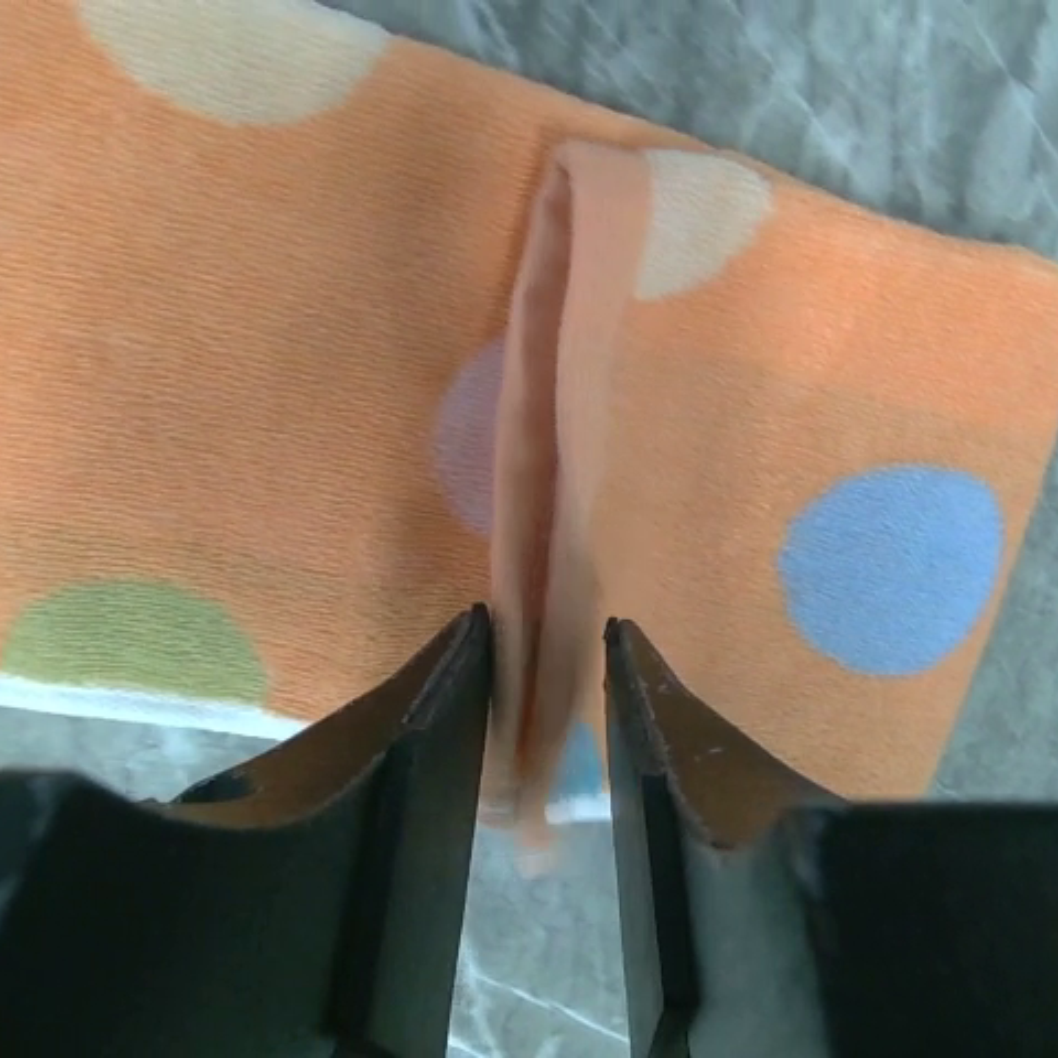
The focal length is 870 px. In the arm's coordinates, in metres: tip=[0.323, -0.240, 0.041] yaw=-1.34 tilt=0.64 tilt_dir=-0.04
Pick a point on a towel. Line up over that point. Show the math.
Towel: pixel (307, 331)
Going straight down, the gripper lands at: (543, 629)
Offset right in the image ~ -0.039 m
Offset up in the image ~ 0.050 m
Image right, in the arm's axes = (cos(yaw), sin(yaw)) = (cos(-1.34), sin(-1.34)) = (0.229, -0.973)
Image up, in the arm's axes = (-sin(yaw), cos(yaw)) = (0.973, 0.229)
Move = offset right * image right + offset up * image up = -0.039 * (0.229, -0.973) + 0.050 * (0.973, 0.229) = (0.040, 0.049) m
New position = tip + move = (0.323, -0.240) + (0.040, 0.049) = (0.363, -0.191) m
Length of the move = sqrt(0.040**2 + 0.049**2) = 0.063 m
Already lined up (within 0.02 m)? 0.063 >= 0.02, so no
